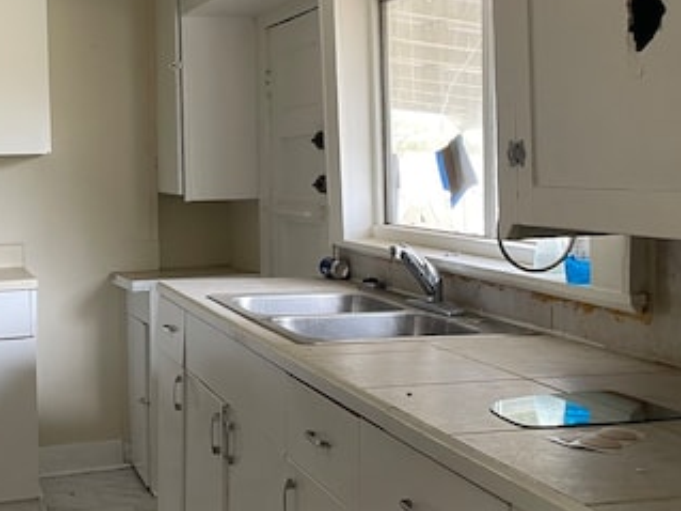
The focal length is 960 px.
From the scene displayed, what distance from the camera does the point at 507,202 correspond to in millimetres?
1620

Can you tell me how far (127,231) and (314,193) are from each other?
126cm

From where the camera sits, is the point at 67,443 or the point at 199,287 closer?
the point at 199,287

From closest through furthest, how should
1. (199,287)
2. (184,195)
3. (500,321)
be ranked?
(500,321) → (199,287) → (184,195)

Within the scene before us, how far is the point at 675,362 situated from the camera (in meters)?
1.80

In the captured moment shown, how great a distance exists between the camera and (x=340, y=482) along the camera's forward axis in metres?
1.72

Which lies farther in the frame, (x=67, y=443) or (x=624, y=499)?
(x=67, y=443)

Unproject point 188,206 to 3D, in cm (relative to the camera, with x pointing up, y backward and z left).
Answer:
(23, -439, 70)

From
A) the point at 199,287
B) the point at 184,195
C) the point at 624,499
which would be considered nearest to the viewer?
the point at 624,499

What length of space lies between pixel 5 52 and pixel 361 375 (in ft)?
8.57

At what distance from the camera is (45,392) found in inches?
164

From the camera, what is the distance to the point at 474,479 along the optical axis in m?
1.27

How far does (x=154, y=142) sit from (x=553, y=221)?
3033 mm

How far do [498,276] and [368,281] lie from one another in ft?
2.35

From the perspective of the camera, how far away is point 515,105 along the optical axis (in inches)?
62.0

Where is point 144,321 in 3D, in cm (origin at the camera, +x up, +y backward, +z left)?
(-27, -390, 80)

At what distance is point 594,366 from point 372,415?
18.7 inches

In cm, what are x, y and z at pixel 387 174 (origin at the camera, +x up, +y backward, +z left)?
(25, -302, -14)

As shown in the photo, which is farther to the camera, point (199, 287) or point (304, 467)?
point (199, 287)

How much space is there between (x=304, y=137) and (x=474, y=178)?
100cm

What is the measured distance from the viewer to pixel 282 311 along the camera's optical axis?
8.77 ft

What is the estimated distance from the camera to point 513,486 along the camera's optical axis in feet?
3.89

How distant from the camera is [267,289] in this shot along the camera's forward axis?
2.86 metres
